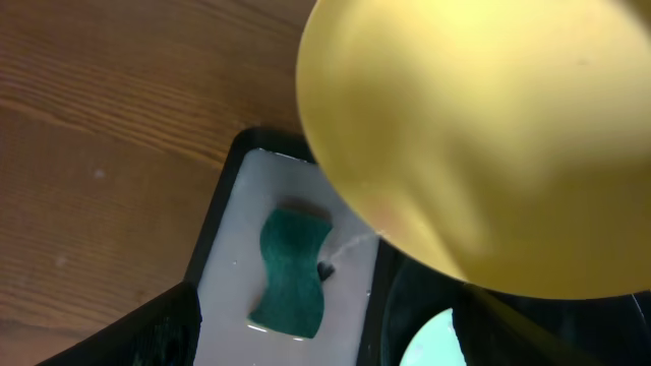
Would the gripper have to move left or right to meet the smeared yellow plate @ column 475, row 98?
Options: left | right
right
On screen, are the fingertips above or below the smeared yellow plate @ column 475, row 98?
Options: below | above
below
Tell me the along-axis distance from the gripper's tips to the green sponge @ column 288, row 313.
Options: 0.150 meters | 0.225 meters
0.150 meters
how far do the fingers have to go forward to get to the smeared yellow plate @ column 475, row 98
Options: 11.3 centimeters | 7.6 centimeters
7.6 centimeters
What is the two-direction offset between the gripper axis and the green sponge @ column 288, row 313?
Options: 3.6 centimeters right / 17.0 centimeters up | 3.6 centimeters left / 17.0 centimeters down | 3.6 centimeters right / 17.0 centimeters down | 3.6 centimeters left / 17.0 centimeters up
3.6 centimeters left / 17.0 centimeters down
